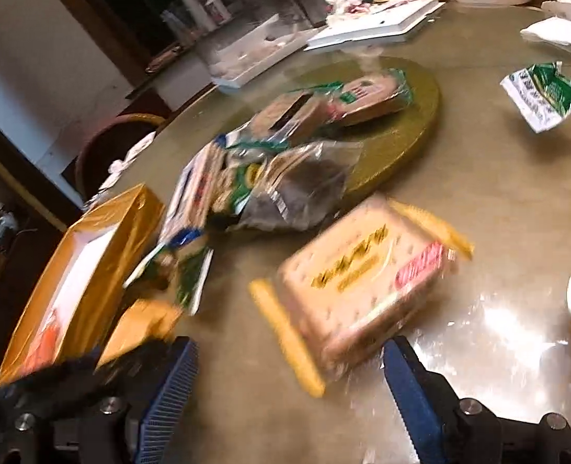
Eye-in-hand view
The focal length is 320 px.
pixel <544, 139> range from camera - 0.197 m
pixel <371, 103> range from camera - 0.269 m
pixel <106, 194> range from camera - 0.709 m
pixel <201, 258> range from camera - 0.247 m
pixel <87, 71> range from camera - 1.313 m
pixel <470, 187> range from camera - 0.211 m
